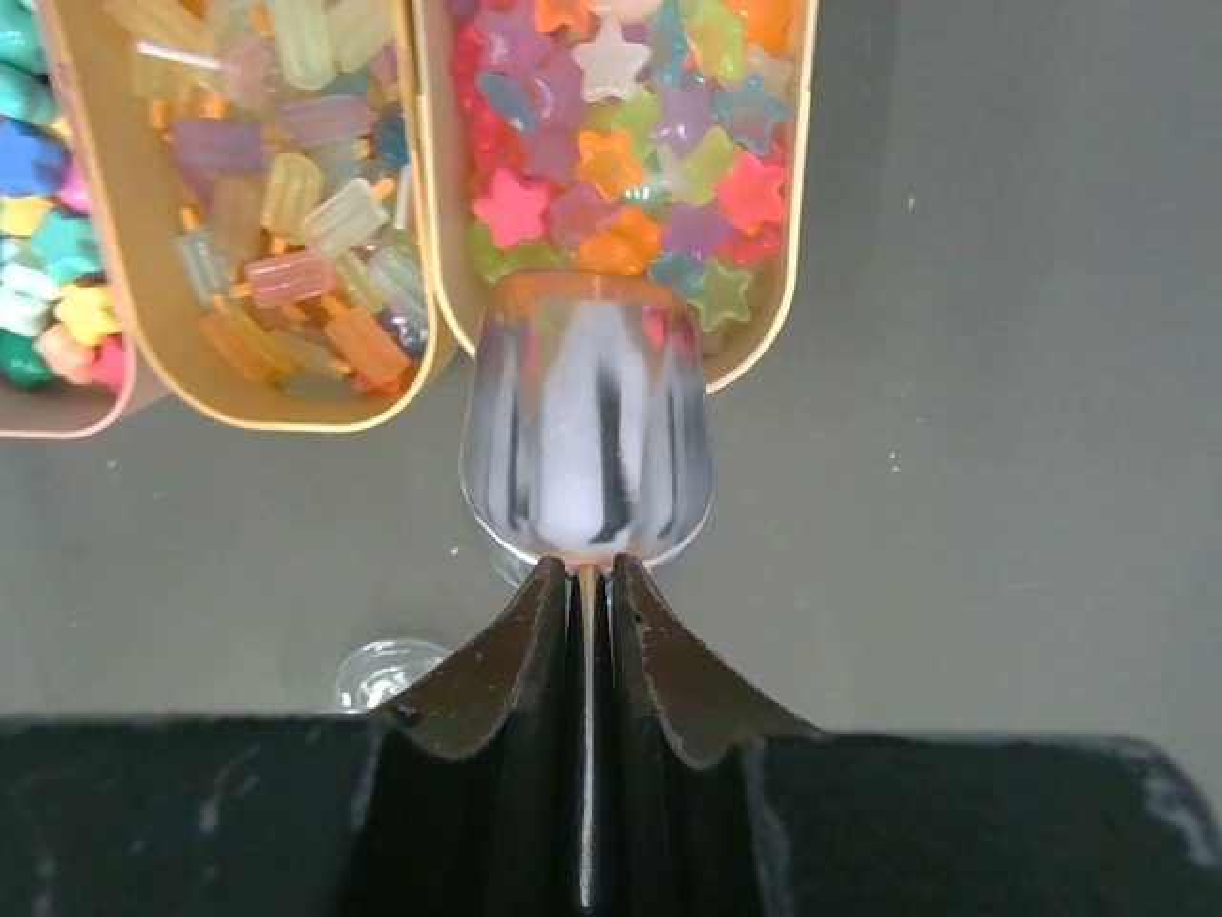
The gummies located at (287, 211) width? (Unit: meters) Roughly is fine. 0.02 meters
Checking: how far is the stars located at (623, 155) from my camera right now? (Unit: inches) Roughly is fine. 9 inches
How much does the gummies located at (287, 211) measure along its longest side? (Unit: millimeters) 28 millimeters
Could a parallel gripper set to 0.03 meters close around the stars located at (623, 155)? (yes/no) yes
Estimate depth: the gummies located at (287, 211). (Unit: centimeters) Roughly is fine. 24 centimeters
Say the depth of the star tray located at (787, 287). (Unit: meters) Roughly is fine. 0.20 meters
